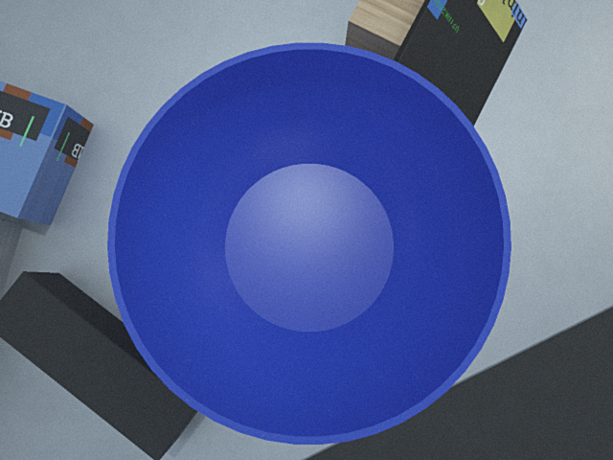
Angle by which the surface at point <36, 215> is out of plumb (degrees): 0
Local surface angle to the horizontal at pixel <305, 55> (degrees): 88
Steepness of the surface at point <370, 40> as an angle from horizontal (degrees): 90
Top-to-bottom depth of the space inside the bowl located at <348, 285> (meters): 0.097
